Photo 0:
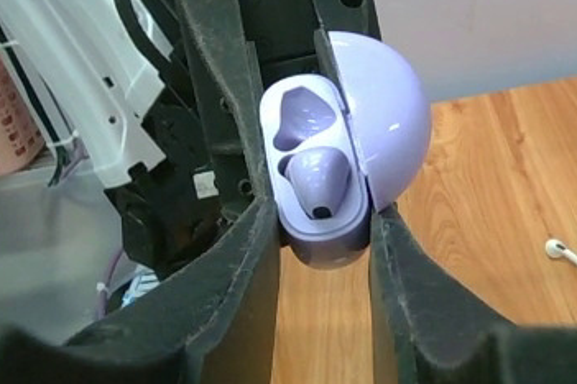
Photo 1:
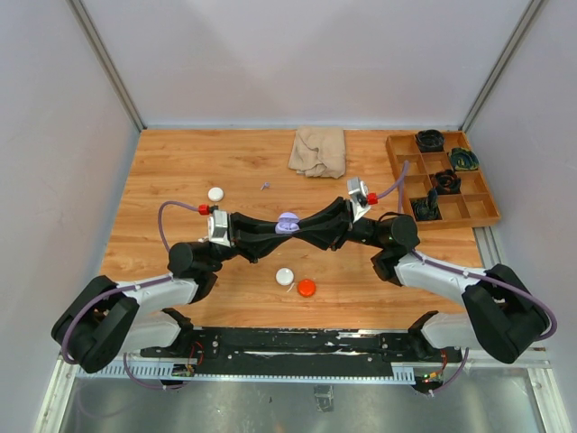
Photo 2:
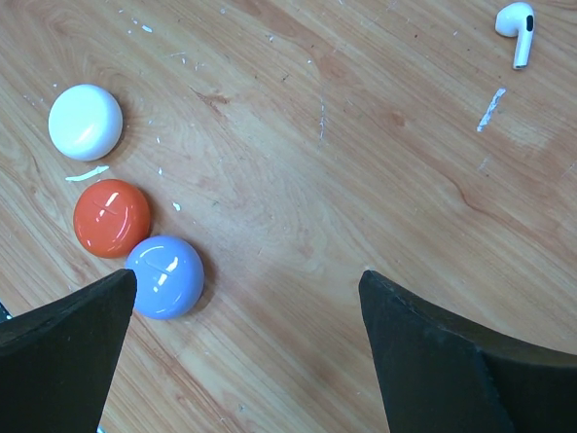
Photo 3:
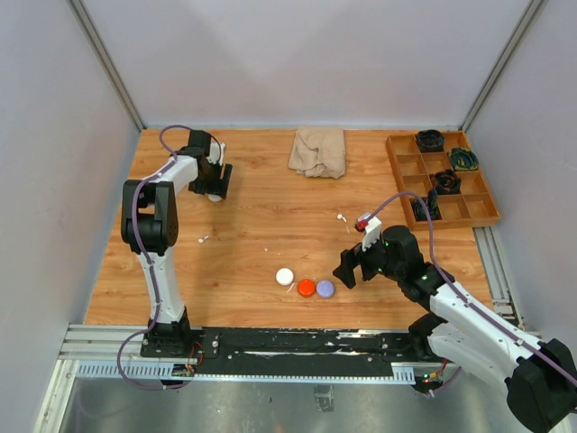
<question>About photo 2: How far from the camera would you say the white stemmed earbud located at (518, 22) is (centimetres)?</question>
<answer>19.2</answer>
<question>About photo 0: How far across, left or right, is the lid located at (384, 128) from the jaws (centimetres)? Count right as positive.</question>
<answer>+1.3</answer>
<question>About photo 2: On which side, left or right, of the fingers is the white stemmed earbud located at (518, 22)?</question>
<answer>right</answer>
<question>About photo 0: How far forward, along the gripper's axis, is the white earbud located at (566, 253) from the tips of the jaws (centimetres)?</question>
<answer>17.0</answer>
